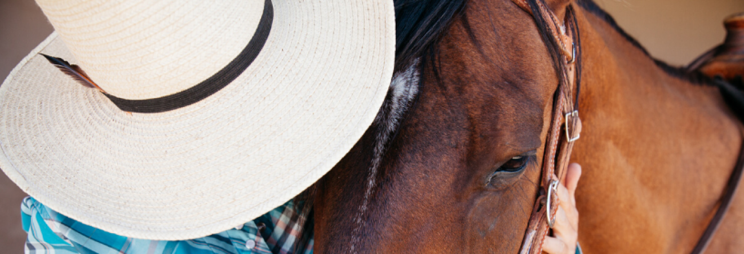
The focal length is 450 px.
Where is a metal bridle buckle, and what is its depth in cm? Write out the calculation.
Location: (548, 202)
Edges: (548, 226), (553, 179)
Apparent span = √((553 - 548)² + (226 - 179)²) = 47 px
Real span ≈ 4.7 cm
Depth = focal length · real span / apparent span = 450 · 4.7 / 47 = 45.0 cm
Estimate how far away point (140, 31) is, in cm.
30.2
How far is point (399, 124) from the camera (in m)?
0.387
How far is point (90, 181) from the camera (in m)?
0.353
